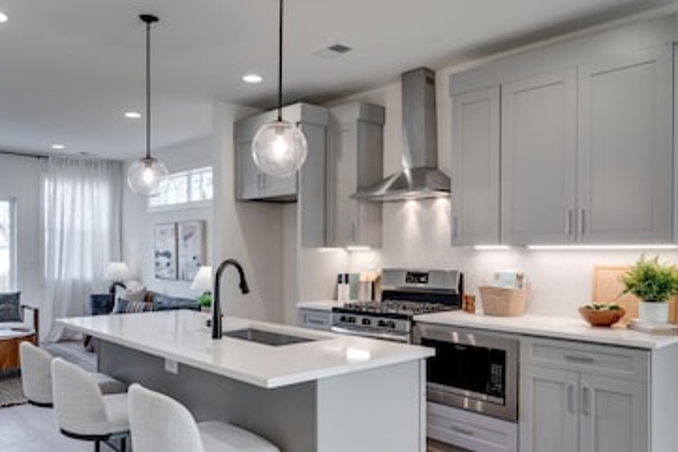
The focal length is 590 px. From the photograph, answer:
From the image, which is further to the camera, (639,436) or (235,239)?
(235,239)

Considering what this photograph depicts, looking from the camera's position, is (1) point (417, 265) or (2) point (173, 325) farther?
(1) point (417, 265)

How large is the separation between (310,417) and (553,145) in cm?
241

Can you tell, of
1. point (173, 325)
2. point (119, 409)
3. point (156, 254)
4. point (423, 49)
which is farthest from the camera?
point (156, 254)

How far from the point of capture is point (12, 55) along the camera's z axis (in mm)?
4263

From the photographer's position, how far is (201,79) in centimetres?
494

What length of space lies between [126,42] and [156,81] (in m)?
0.93

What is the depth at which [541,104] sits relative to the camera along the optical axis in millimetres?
3801

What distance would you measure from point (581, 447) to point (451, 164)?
2.08 m

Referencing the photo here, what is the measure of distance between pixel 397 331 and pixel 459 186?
111cm

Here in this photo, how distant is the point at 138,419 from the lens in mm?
2149

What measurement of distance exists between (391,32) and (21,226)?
668cm

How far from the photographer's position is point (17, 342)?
5979 millimetres

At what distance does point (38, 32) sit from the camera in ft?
12.6

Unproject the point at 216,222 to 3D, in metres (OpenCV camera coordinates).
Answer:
(-1.15, -0.03, 5.53)

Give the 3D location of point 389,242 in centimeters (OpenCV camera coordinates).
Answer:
(42, 15, 504)

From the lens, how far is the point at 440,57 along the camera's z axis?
443 cm

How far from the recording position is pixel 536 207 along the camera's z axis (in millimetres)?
3813

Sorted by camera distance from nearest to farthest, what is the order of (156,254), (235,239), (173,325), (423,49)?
(173,325)
(423,49)
(235,239)
(156,254)

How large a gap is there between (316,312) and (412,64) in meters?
2.05

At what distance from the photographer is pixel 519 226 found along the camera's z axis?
3.89 meters

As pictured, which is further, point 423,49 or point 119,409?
point 423,49

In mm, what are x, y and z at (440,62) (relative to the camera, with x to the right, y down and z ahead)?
(745, -1203, 4554)
